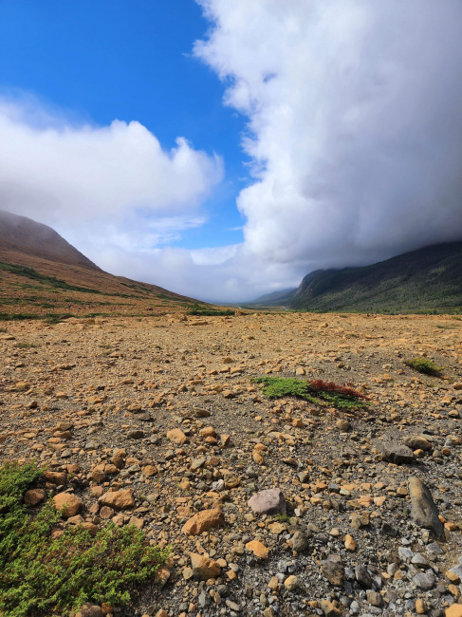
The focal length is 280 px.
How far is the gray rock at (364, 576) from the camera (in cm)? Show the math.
Opposite edges: (356, 565), (369, 588)
Real size ≈ 32.1 cm
Size in the image = sqrt((369 - 356)^2 + (588 - 565)^2) = 26 px
Depth = focal length * real size / size in the image = 280 * 32.1 / 26 = 345.7 cm
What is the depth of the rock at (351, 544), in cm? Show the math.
Opposite edges: (346, 534), (353, 552)
Real size ≈ 25.5 cm
Size in the image = sqrt((353 - 346)^2 + (552 - 534)^2) = 19 px
Depth = focal length * real size / size in the image = 280 * 25.5 / 19 = 375.8 cm
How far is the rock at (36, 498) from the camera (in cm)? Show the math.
Opposite edges: (23, 497), (46, 497)
Real size ≈ 32.8 cm
Size in the image = 46 - 23 = 23 px
Depth = focal length * real size / size in the image = 280 * 32.8 / 23 = 399.3 cm
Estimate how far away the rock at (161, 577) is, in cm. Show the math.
Opposite edges: (167, 568), (156, 584)
Real size ≈ 22.2 cm
Size in the image = sqrt((167 - 156)^2 + (584 - 568)^2) = 19 px
Depth = focal length * real size / size in the image = 280 * 22.2 / 19 = 327.2 cm
